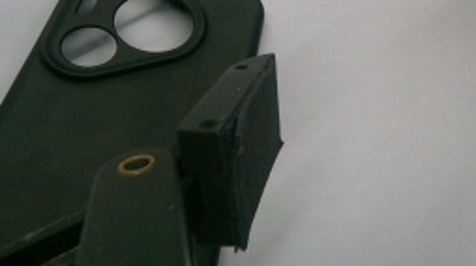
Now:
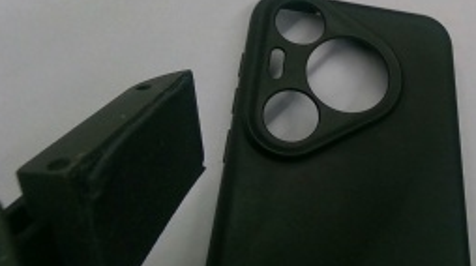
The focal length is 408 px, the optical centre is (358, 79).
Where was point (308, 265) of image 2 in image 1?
[71, 162]
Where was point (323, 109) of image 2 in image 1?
[122, 46]
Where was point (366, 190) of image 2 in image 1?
[145, 111]
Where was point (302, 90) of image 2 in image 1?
[106, 29]
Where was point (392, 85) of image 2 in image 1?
[194, 33]
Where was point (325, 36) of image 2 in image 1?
out of view
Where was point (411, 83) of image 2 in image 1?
[214, 36]
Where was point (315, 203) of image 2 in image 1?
[93, 116]
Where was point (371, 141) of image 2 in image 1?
[162, 75]
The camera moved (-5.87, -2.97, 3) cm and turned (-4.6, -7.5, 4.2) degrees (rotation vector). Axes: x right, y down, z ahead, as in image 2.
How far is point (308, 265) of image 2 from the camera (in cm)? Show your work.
Match in image 1: (71, 162)
Lens distortion: small
Corrected for the turn = (71, 162) rotated by (4.6, 7.5, -4.2) degrees = (153, 140)
Disparity in x = 153 − 308 = -155 px
Pixels from centre = 153 − 358 = -205 px
Depth = (focal length × move right − pixels from centre × move ahead) ÷ disparity = (408 × (-5.87) − (-205) × 3) ÷ (-155) = (-2394.96 − (-615)) ÷ (-155) = -1779.96 ÷ (-155) = 11.5 cm
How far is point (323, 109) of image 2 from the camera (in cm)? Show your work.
Match in image 1: (122, 46)
Lens distortion: small
Corrected for the turn = (122, 46) rotated by (4.6, 7.5, -4.2) degrees = (184, 30)
Disparity in x = 184 − 323 = -139 px
Pixels from centre = 184 − 358 = -174 px
Depth = (focal length × move right − pixels from centre × move ahead) ÷ disparity = (408 × (-5.87) − (-174) × 3) ÷ (-139) = (-2394.96 − (-522)) ÷ (-139) = -1872.96 ÷ (-139) = 13.5 cm
